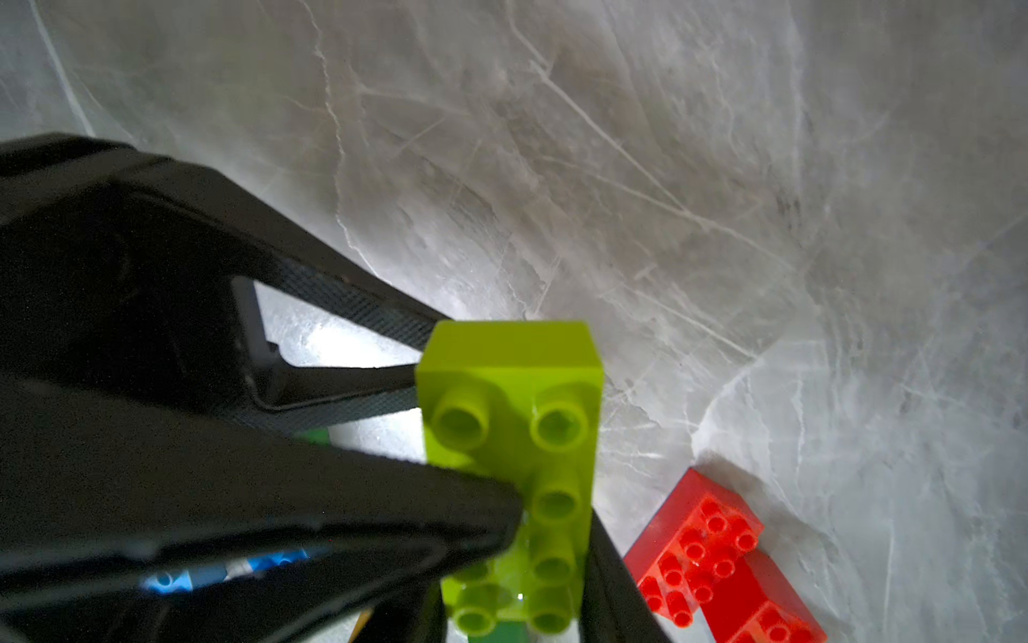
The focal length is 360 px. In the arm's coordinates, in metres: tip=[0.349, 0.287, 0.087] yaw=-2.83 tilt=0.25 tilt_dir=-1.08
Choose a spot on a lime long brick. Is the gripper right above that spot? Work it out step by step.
Lime long brick: pixel (508, 378)
Spot straight below the gripper: (514, 526)
Error right in the picture ≈ 0.000 m
Error up in the picture ≈ 0.047 m
Picture right, in the arm's axes = (cos(yaw), sin(yaw)) = (cos(-2.83), sin(-2.83)) = (-0.952, -0.307)
Picture up, in the arm's axes = (-sin(yaw), cos(yaw)) = (0.307, -0.952)
Move = error right * picture right + error up * picture up = 0.000 * (-0.952, -0.307) + 0.047 * (0.307, -0.952) = (0.014, -0.045) m
Target = tip + move = (0.349, 0.287) + (0.014, -0.045) = (0.363, 0.242) m
Distance to move = sqrt(0.014^2 + (-0.045)^2) = 0.047 m
Lined up (within 0.02 m)? 0.047 >= 0.02, so no
